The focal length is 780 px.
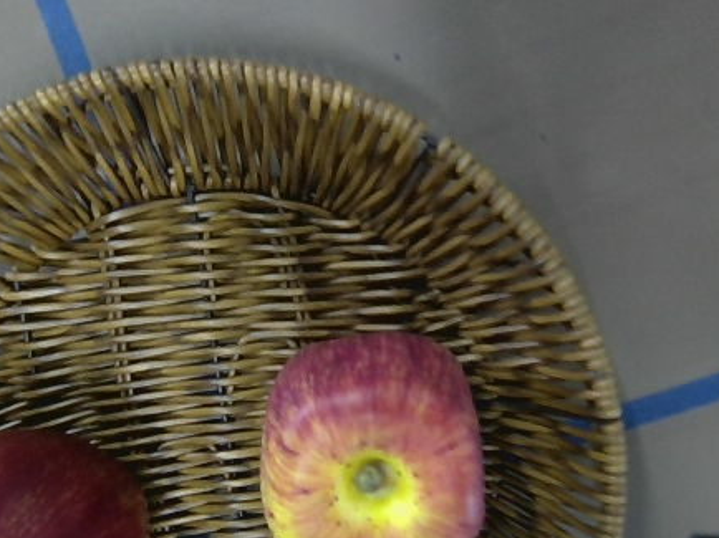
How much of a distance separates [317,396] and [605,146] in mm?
133

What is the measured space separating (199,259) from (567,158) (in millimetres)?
132

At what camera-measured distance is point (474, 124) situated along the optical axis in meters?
0.266

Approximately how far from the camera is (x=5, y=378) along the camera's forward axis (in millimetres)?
277

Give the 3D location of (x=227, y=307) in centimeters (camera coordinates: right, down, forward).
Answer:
(-4.6, 1.3, 27.3)

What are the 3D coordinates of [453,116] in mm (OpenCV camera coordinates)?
(32, -52, 265)

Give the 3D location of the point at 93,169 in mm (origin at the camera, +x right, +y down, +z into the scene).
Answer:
(-87, -33, 259)

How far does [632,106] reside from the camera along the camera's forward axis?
0.860 feet

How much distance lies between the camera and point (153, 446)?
282 millimetres

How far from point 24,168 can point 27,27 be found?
5.3cm

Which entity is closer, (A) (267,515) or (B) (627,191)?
(A) (267,515)

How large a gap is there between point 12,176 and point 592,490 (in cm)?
21.1

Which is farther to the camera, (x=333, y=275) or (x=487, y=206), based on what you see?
(x=333, y=275)

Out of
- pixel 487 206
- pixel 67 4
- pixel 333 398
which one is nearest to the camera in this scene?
pixel 333 398

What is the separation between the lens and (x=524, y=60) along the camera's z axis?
262 mm

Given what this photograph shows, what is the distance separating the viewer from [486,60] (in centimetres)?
26.3

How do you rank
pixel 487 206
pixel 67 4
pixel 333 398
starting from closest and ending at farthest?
pixel 333 398
pixel 487 206
pixel 67 4

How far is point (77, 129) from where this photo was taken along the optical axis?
248mm

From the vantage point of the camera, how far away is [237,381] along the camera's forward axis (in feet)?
0.907

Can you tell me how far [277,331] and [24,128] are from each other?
0.104 meters

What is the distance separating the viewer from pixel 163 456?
281 millimetres

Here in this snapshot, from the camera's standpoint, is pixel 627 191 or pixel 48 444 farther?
pixel 627 191

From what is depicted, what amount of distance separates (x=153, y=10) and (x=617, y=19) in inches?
6.10
